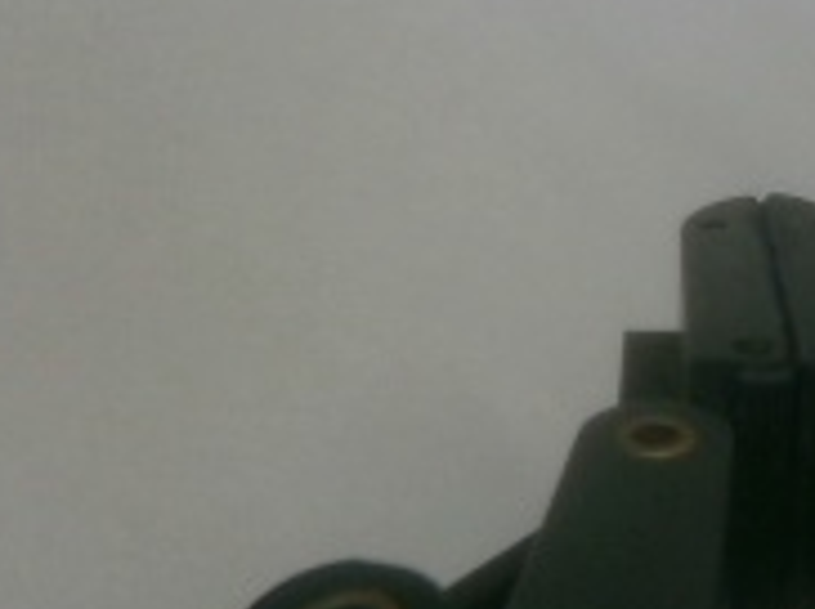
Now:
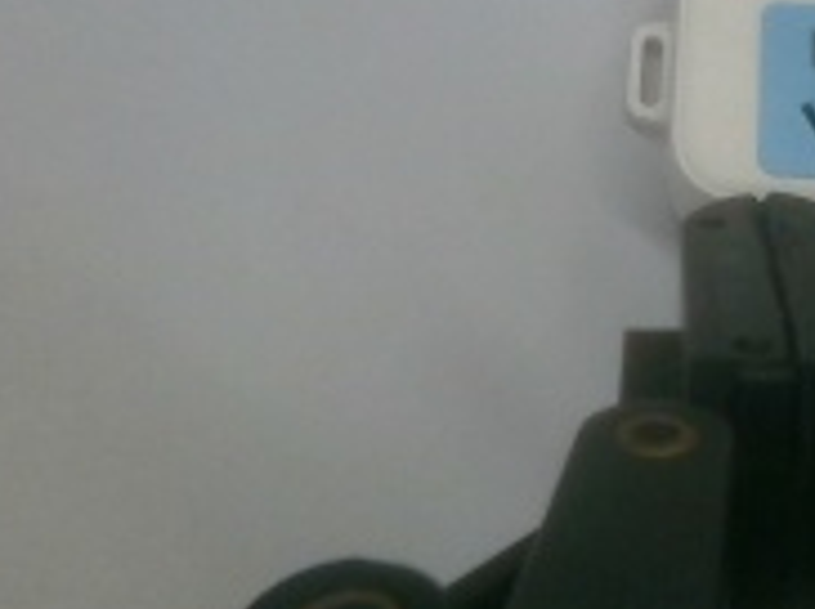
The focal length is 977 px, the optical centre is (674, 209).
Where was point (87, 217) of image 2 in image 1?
[524, 56]
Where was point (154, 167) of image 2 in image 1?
[580, 24]
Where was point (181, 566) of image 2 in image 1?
[616, 325]
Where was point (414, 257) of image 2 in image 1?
[809, 98]
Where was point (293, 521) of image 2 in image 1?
hidden
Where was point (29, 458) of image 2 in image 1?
[479, 233]
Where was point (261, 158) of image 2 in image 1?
[671, 21]
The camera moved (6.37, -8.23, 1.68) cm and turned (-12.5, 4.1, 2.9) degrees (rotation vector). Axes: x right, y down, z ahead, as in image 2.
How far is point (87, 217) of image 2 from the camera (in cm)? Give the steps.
Same point in image 1: (524, 56)
Lens distortion: small
With the camera's turn undone = (524, 56) rotated by (12.5, -4.1, -2.9) degrees = (426, -167)
Parallax in y = -167 − 217 = -384 px
Pixels from centre = -167 − 209 = -376 px
Depth = (focal length × move down − pixels from centre × move ahead) / parallax = (977 × (-8.23) − (-376) × 1.68) / (-384) = (-8040.71 − (-631.68)) / (-384) = -7409.03 / (-384) = 19.3 cm
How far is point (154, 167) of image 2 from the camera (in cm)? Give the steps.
Same point in image 1: (580, 24)
Lens distortion: small
With the camera's turn undone = (580, 24) rotated by (12.5, -4.1, -2.9) degrees = (484, -206)
Parallax in y = -206 − 167 = -373 px
Pixels from centre = -206 − 209 = -415 px
Depth = (focal length × move down − pixels from centre × move ahead) / parallax = (977 × (-8.23) − (-415) × 1.68) / (-373) = (-8040.71 − (-697.2)) / (-373) = -7343.51 / (-373) = 19.7 cm
